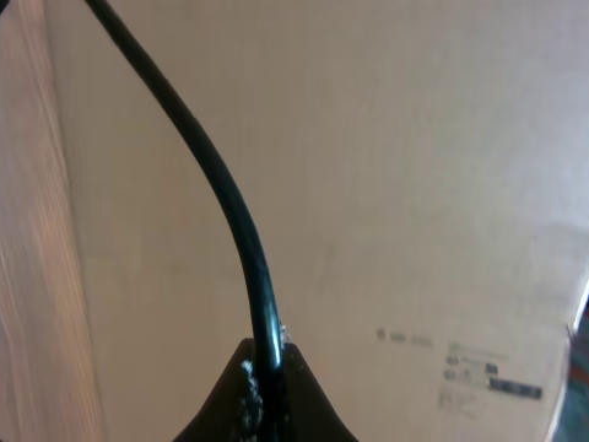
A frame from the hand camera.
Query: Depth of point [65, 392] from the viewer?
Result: The depth is 68.1 centimeters.
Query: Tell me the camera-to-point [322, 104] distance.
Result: Somewhere near 51.5 centimeters.
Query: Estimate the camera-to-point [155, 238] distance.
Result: About 63.2 centimeters from the camera.
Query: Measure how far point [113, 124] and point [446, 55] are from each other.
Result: approx 46.6 centimeters
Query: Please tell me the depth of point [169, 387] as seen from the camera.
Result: Roughly 72.0 centimeters.
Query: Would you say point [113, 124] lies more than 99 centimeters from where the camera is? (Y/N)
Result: N
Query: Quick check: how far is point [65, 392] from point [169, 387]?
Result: Close to 18.0 centimeters.
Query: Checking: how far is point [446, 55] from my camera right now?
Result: Its depth is about 46.8 centimeters.
